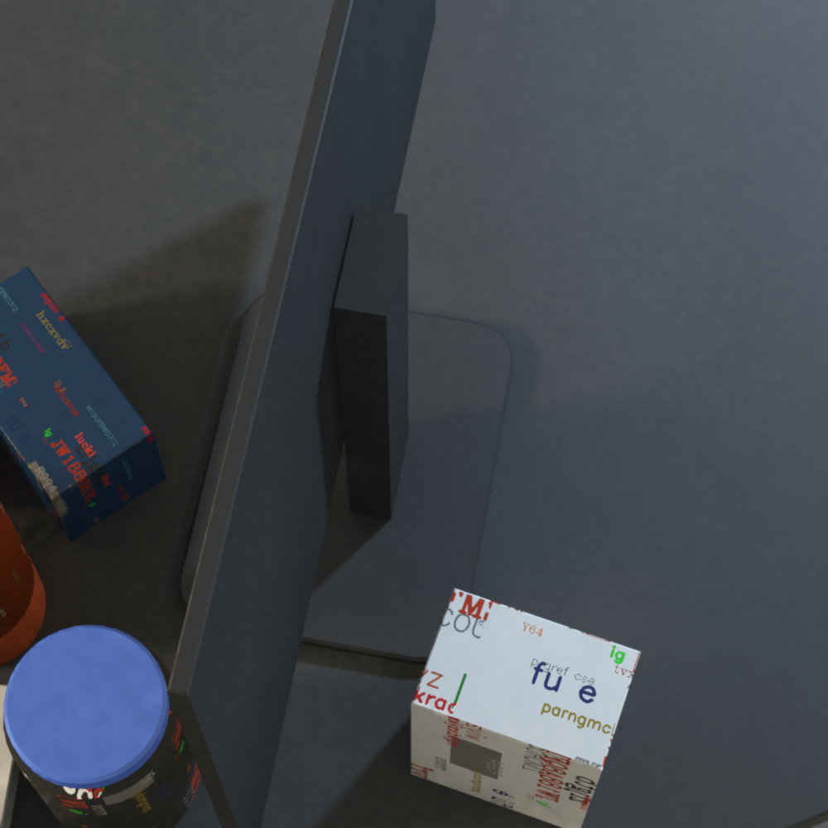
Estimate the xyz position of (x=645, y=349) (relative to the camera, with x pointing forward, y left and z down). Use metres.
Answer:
(1.245, -0.143, -0.040)

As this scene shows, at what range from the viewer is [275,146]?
130.2cm

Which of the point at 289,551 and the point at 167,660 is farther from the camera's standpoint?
the point at 167,660

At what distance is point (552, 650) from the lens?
101.4 centimetres

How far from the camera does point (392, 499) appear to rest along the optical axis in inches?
46.07

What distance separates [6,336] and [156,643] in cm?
19.8

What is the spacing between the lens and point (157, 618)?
3.856 feet

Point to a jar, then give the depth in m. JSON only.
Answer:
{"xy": [99, 731], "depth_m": 0.997}

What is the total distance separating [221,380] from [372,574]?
6.27 inches

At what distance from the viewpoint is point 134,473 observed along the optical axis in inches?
46.20

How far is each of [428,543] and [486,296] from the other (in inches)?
6.75

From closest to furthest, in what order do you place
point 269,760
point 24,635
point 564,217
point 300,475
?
1. point 300,475
2. point 269,760
3. point 24,635
4. point 564,217

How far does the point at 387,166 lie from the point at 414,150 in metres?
0.220

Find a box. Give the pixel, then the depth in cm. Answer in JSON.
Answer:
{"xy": [67, 414], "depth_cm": 114.8}

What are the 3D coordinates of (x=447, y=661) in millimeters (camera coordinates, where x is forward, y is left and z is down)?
(1011, -17, 124)

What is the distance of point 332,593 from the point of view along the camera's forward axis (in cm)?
117.1

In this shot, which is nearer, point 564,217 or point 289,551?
point 289,551

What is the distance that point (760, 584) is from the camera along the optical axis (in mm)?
1184

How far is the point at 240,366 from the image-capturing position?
1229 mm
